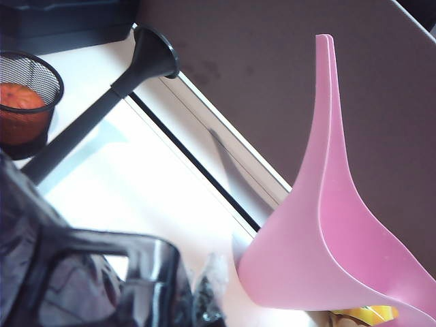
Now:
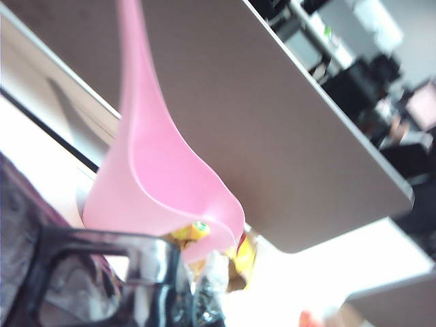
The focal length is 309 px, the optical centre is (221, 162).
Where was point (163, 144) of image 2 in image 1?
[337, 202]
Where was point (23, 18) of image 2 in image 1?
[193, 77]
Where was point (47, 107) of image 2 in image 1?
[208, 156]
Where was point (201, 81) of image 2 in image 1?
[369, 133]
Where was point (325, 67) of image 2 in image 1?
out of view
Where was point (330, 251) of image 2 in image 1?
out of view
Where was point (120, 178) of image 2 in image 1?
[299, 237]
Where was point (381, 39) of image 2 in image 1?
out of view
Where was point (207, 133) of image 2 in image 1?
[368, 189]
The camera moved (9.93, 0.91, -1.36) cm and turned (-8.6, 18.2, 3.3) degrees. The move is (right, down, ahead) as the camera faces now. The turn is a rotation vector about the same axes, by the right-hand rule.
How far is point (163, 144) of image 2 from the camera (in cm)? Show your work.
Same point in image 1: (337, 202)
Lens distortion: small
Without the rotation = (337, 202) rotated by (8.6, -18.2, -3.3) degrees = (234, 150)
Disparity in x = 234 - 163 = 71 px
Pixels from centre = 234 - 221 = 13 px
Depth = (focal length * move right - pixels from centre * move ahead) / disparity = (309 * 9.93 - 13 * (-1.36)) / 71 = (3068.37 - (-17.68)) / 71 = 3086.05 / 71 = 43.5 cm
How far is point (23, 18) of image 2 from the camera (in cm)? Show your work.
Same point in image 1: (193, 77)
Lens distortion: small
Without the rotation = (193, 77) rotated by (8.6, -18.2, -3.3) degrees = (75, 19)
Disparity in x = 75 - 23 = 52 px
Pixels from centre = 75 - 221 = -146 px
Depth = (focal length * move right - pixels from centre * move ahead) / disparity = (309 * 9.93 - (-146) * (-1.36)) / 52 = (3068.37 - 198.56) / 52 = 2869.81 / 52 = 55.2 cm
